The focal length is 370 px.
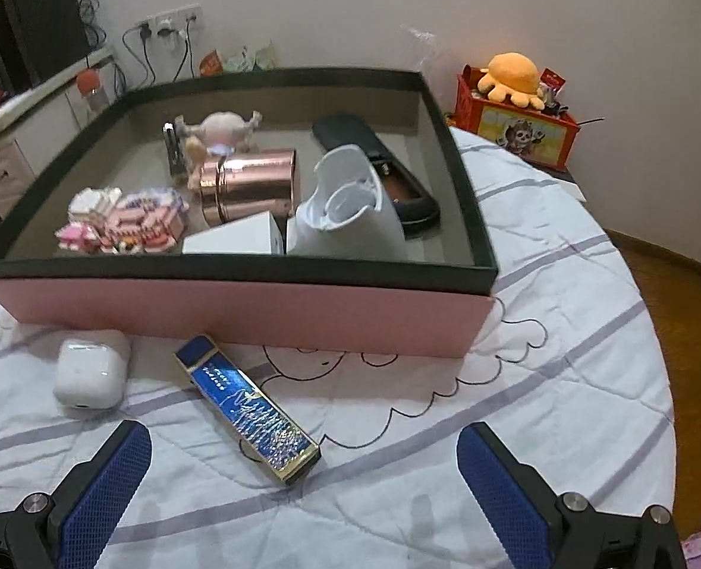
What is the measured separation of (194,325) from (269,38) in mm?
1087

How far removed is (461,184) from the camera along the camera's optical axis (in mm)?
175

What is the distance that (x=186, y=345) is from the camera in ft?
0.51

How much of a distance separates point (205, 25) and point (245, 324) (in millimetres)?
1160

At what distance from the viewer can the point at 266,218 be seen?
0.18 m

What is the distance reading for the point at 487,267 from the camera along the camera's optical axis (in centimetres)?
12.9

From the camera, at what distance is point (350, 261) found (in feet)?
0.43

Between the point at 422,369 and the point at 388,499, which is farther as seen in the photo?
the point at 422,369

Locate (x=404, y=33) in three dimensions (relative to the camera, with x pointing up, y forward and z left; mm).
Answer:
(670, 805, -164)

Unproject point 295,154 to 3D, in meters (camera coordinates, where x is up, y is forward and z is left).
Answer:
(0.073, 0.195, 0.029)

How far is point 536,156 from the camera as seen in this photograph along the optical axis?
35.08 inches

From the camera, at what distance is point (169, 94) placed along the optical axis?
0.28 meters

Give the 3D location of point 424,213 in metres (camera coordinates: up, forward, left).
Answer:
(0.043, 0.214, -0.045)

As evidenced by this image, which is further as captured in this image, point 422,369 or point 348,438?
point 422,369

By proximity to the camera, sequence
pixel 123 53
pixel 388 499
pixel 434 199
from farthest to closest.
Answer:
1. pixel 123 53
2. pixel 434 199
3. pixel 388 499

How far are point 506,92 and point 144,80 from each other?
113.9 centimetres

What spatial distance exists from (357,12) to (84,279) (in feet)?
3.47

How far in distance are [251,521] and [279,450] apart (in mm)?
32

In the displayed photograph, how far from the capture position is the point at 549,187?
0.879 feet

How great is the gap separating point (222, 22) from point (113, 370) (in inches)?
45.07

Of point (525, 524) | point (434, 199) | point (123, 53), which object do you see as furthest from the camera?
point (123, 53)

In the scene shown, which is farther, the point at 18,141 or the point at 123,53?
the point at 123,53

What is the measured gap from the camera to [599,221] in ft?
4.13
